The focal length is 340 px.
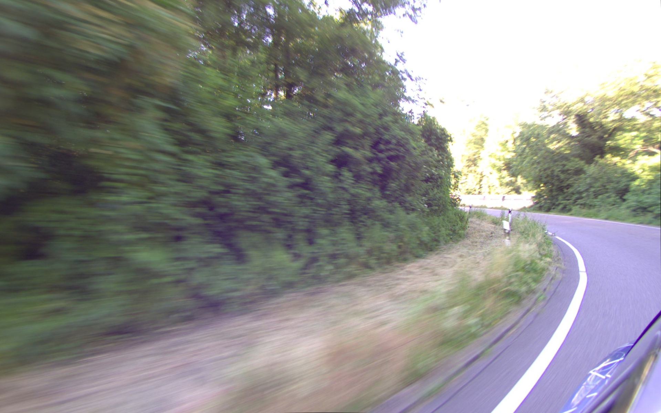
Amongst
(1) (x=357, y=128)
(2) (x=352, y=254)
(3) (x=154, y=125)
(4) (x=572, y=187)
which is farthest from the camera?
(4) (x=572, y=187)

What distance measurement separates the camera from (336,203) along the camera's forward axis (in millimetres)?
9617

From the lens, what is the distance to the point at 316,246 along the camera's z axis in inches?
297

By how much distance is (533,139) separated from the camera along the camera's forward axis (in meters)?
34.5

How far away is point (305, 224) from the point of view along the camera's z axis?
801 cm

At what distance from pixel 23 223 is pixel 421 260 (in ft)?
29.1

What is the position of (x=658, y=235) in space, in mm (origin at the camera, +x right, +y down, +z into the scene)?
(13039, 1258, 13427)

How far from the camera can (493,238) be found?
15507 millimetres

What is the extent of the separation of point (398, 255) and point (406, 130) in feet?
13.1

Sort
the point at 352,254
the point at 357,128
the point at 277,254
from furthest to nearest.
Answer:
the point at 357,128 → the point at 352,254 → the point at 277,254

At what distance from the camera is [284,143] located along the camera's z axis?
770 centimetres

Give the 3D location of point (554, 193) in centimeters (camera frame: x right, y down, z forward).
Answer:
(2270, -85, 3402)

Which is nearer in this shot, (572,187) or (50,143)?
(50,143)

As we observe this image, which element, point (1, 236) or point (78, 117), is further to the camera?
point (78, 117)

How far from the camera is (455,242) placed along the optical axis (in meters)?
13.7

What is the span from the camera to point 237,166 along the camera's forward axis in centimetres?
694

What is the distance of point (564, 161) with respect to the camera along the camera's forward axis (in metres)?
31.8

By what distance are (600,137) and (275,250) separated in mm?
40078

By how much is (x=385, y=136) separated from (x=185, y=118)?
5997mm

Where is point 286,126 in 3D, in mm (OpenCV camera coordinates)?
(-1061, -1969, 9243)

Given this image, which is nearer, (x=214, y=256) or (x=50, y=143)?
(x=50, y=143)

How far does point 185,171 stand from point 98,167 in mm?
1299

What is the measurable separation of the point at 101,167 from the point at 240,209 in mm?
2408
